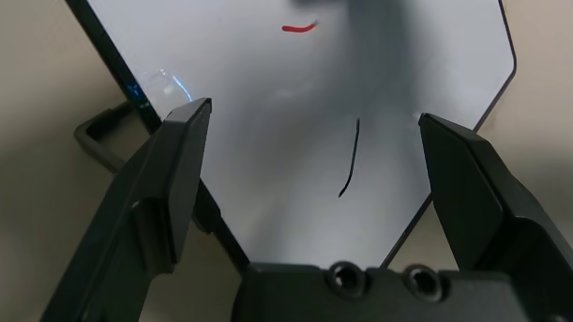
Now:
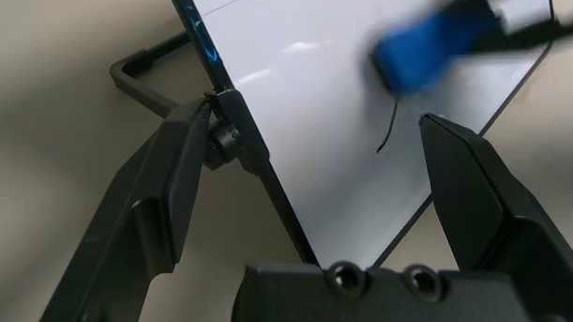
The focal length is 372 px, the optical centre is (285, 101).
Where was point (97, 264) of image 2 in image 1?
on the gripper
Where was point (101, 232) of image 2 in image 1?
on the gripper
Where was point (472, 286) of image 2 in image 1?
on the gripper
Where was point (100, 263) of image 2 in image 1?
on the gripper
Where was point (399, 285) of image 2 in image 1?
on the gripper
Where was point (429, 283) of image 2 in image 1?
on the gripper
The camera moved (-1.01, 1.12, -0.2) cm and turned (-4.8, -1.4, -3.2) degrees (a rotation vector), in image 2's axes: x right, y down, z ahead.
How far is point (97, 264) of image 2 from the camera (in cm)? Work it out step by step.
In image 1: it moves with the camera, so can't triangulate
Estimated depth ≈ 6.2 cm
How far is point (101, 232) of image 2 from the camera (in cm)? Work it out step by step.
In image 1: it moves with the camera, so can't triangulate
Estimated depth ≈ 6.8 cm
